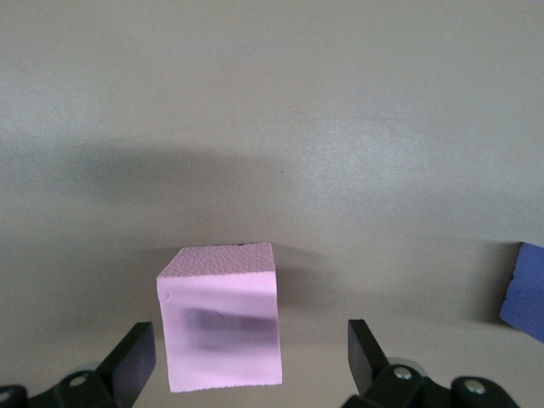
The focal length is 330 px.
Length of the block seen at (216, 291) in inches?
3 inches

Quick check: width of the block seen at (216, 291) in inches?
2 inches

Camera distance of the block seen at (216, 291) in inches?
6 inches

